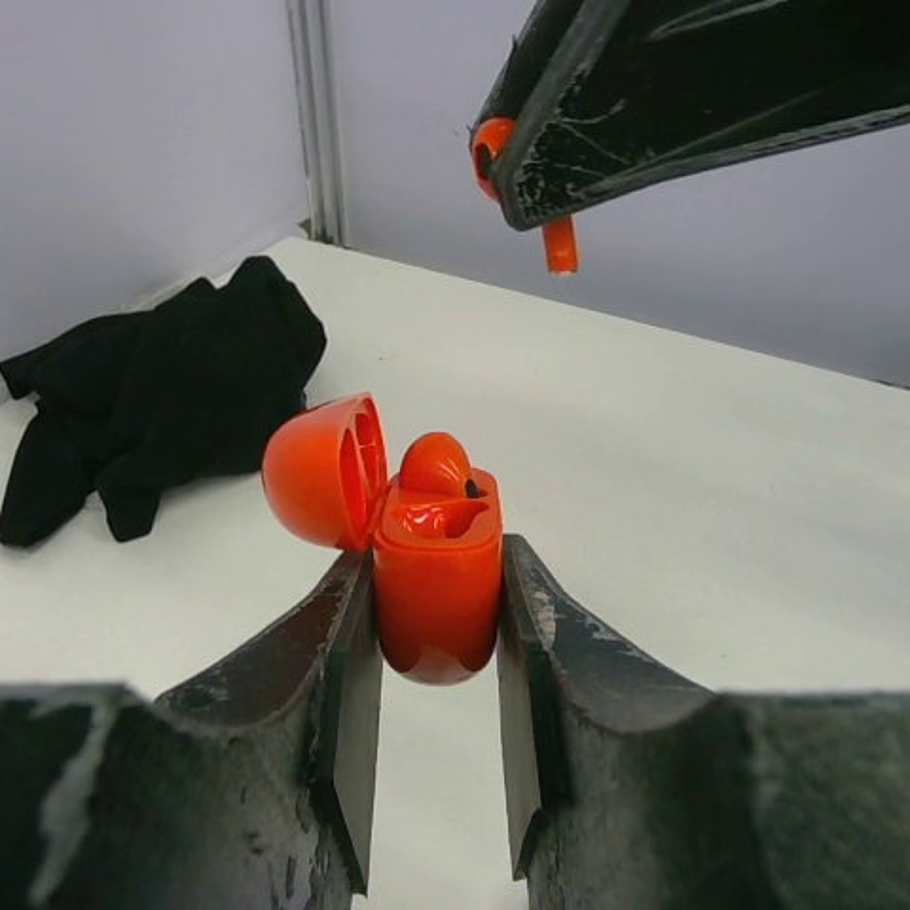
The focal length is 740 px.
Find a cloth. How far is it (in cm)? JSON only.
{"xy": [167, 397], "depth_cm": 51.3}
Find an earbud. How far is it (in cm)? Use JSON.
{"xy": [436, 469], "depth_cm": 13.0}
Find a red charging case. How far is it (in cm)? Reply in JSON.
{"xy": [429, 522], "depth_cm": 12.0}
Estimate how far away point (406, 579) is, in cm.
10.9
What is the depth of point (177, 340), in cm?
53.5
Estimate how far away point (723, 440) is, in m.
0.591
